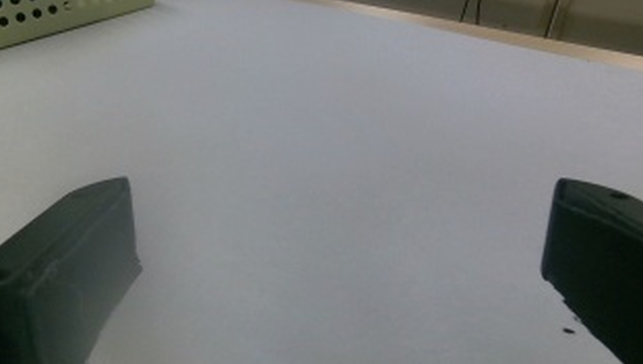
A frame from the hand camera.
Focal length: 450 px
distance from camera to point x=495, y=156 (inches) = 10
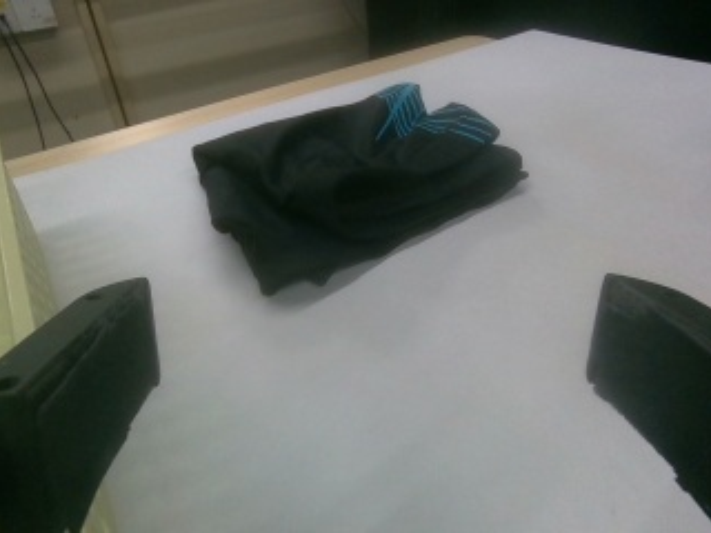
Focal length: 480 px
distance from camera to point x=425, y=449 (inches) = 7
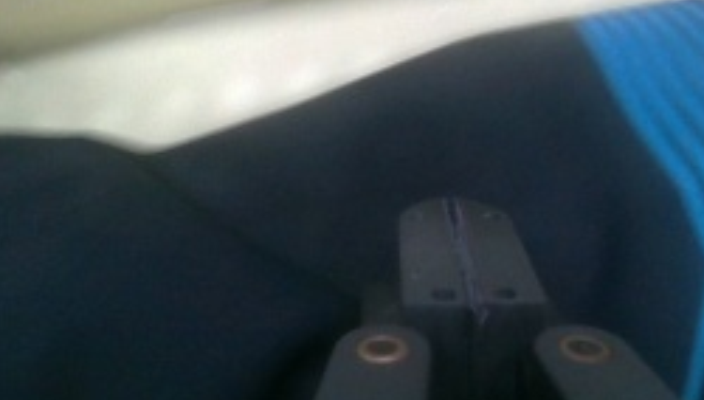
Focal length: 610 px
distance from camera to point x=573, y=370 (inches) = 3
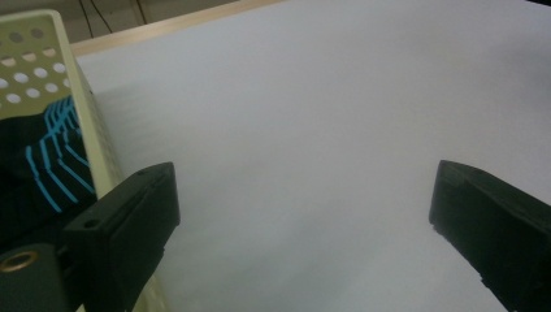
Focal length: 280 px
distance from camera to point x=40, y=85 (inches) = 10
